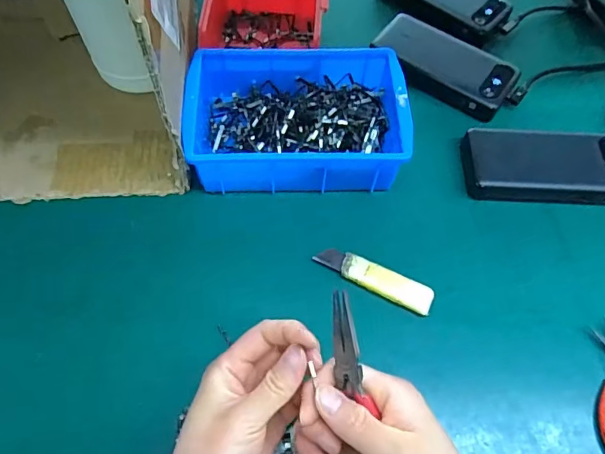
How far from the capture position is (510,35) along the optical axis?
0.579m

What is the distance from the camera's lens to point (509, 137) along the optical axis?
462 mm

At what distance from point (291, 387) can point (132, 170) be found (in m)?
0.289

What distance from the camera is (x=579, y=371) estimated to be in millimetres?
397

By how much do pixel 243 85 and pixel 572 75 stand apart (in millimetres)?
389

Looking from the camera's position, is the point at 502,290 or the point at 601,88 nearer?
the point at 502,290

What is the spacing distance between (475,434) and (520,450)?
35mm

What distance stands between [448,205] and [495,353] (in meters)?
0.145

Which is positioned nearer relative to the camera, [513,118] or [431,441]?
[431,441]

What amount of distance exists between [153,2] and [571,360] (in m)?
0.431

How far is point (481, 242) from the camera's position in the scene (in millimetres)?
453

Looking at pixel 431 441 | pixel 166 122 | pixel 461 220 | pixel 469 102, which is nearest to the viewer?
pixel 431 441

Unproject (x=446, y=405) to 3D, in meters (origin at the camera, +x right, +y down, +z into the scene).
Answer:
(0.114, 0.140, 0.382)

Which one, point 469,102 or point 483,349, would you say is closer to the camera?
point 483,349

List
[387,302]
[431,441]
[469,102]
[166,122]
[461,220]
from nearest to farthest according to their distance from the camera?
[431,441] → [166,122] → [387,302] → [461,220] → [469,102]

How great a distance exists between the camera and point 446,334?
409 millimetres

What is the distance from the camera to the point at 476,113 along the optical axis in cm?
51.9

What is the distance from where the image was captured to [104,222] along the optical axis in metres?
0.451

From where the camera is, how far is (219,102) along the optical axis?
1.716ft

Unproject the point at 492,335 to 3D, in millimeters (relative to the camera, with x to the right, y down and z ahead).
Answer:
(161, 92, 411)

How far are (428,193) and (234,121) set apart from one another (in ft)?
0.678

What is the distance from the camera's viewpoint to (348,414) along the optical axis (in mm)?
273

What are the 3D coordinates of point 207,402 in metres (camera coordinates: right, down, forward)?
(-0.057, 0.106, 0.293)
